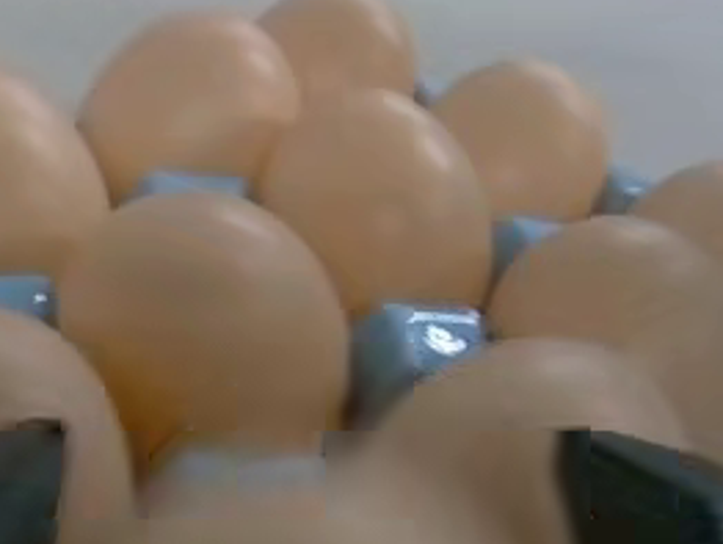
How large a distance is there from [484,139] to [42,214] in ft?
0.285

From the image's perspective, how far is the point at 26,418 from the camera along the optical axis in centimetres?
11.3

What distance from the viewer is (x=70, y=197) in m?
0.158

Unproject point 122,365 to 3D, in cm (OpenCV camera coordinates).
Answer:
(-2.9, 1.1, 13.1)

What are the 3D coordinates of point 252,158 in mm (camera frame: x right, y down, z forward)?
(-18, -18, 183)

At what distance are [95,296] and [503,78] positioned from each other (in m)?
0.109

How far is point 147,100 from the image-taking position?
0.598ft

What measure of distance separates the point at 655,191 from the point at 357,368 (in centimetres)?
8.6

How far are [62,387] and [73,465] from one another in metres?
0.012

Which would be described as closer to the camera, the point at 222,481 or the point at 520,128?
the point at 222,481

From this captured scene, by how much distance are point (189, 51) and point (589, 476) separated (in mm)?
114

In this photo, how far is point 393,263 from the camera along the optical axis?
0.168 m

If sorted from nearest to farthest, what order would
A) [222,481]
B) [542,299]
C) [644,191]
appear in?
1. [222,481]
2. [542,299]
3. [644,191]

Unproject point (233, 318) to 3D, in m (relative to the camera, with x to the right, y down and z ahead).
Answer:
(-0.016, 0.006, 0.135)

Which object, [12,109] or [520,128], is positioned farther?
[520,128]

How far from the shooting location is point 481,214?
0.180 metres

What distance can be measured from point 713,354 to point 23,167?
4.16 inches

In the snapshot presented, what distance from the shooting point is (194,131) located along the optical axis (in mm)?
180

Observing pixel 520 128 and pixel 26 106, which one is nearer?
pixel 26 106

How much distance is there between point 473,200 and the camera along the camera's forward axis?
0.178 meters

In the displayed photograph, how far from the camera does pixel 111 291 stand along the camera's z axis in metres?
0.135

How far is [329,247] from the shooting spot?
168 mm

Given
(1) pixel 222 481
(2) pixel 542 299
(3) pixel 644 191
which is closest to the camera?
(1) pixel 222 481
